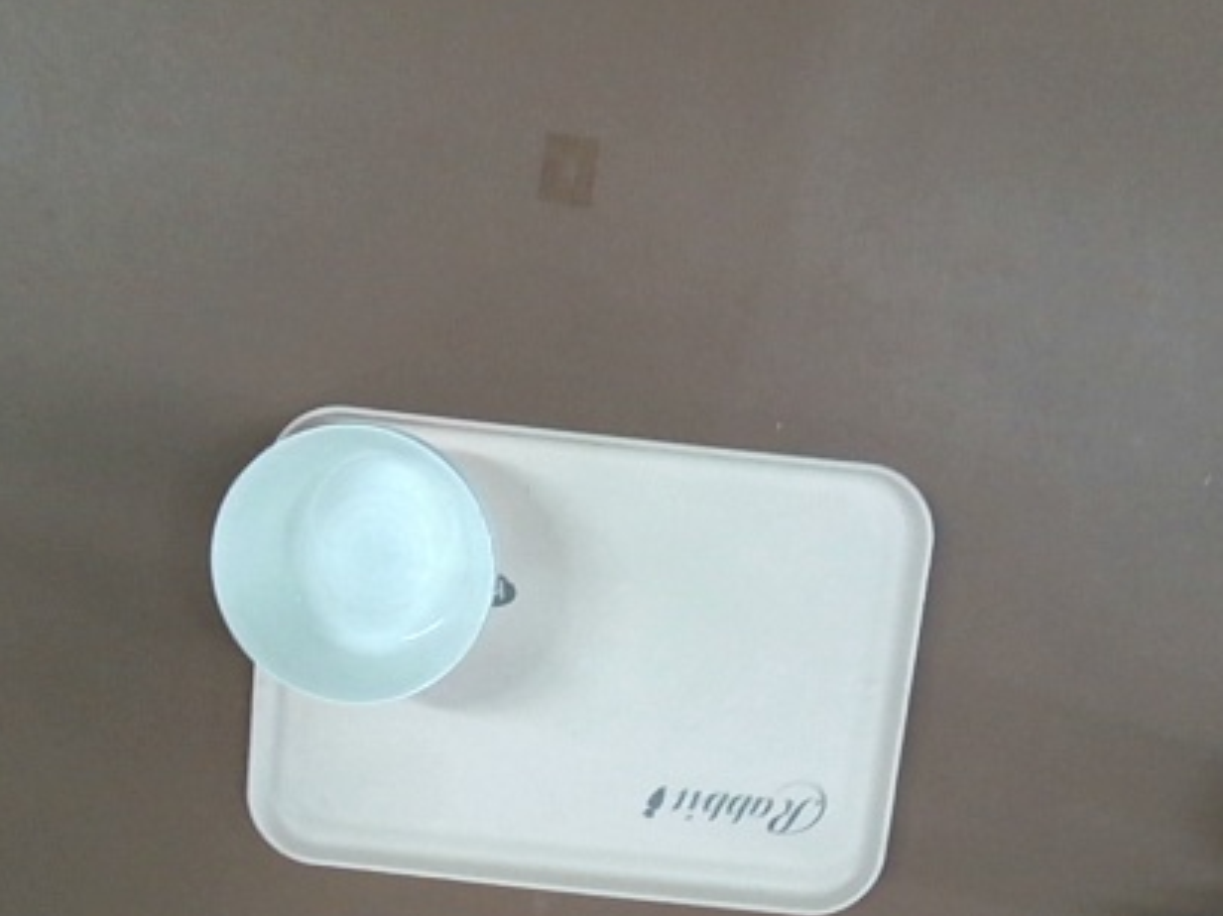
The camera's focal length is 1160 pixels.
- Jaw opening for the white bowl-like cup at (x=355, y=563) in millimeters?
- 115 millimeters
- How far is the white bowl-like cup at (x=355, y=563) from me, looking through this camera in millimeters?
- 521 millimeters
